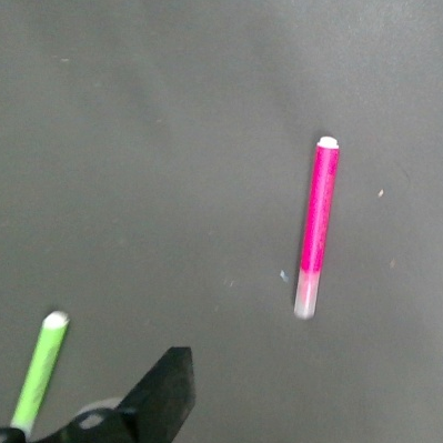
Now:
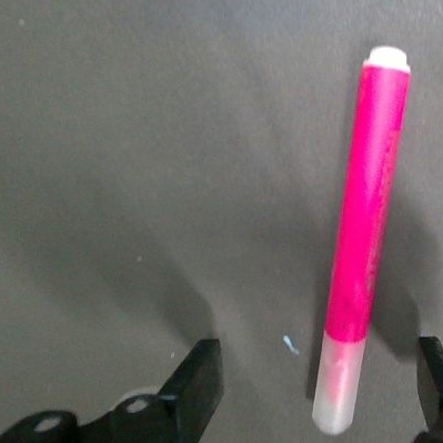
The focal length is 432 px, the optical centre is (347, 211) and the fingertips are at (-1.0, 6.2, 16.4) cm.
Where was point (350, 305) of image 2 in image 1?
[311, 255]
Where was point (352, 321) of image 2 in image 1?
[312, 261]
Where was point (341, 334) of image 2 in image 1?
[307, 268]
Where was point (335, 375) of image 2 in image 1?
[305, 289]
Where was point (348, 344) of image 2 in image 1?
[310, 272]
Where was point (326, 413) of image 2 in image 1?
[301, 308]
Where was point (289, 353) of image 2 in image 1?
[282, 281]
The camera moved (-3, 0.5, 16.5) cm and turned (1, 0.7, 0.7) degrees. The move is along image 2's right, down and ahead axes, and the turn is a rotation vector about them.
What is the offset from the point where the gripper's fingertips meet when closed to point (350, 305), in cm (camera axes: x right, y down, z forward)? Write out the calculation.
Match in image 1: (311, 255)
Lens distortion: small
Corrected for the turn = (311, 255) rotated by (-1, -0.7, -0.7) degrees = (306, 263)
Shift in x = 306 − 350 = -44 px
Pixels from centre = 306 − 347 = -41 px
Depth = (focal length × move right − pixels from centre × move ahead) / shift = (432 × (-3) − (-41) × 16.5) / (-44) = (-1296 − (-676.5)) / (-44) = -619.5 / (-44) = 14.1 cm
Right of the camera = (x − centre x) × depth / focal length = (350 − 347) × 14.1 / 432 = 0.1 cm
Down from the camera = (y − centre y) × depth / focal length = (305 − 211) × 14.1 / 432 = 3.1 cm
From the fingertips = (right, down, depth) − fingertips = (0.1, 3.1, 14.1) − (-1.0, 6.2, 16.4) = (1.1, -3.1, -2.3) cm
Between the fingers? no
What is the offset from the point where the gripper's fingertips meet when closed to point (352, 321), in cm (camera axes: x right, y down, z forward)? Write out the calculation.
Match in image 1: (312, 261)
Lens distortion: small
Corrected for the turn = (312, 261) rotated by (-1, -0.7, -0.7) degrees = (307, 269)
Shift in y = 269 − 321 = -52 px
Pixels from centre = 269 − 211 = 58 px
Depth = (focal length × move down − pixels from centre × move ahead) / shift = (432 × 0.5 − 58 × 16.5) / (-52) = (216 − 957) / (-52) = -741 / (-52) = 14.2 cm
Right of the camera = (x − centre x) × depth / focal length = (352 − 347) × 14.2 / 432 = 0.2 cm
Down from the camera = (y − centre y) × depth / focal length = (321 − 211) × 14.2 / 432 = 3.6 cm
From the fingertips = (right, down, depth) − fingertips = (0.2, 3.6, 14.2) − (-1.0, 6.2, 16.4) = (1.2, -2.6, -2.2) cm
Between the fingers? no
